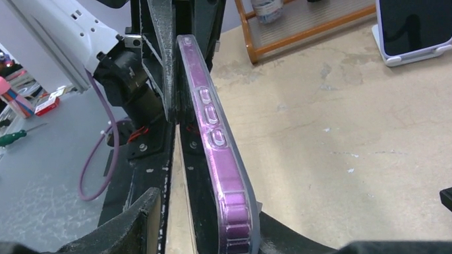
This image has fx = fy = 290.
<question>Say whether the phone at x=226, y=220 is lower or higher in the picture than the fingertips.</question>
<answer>lower</answer>
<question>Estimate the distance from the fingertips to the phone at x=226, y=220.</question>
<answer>8 centimetres</answer>
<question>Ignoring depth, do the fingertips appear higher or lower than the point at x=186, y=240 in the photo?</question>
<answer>higher</answer>
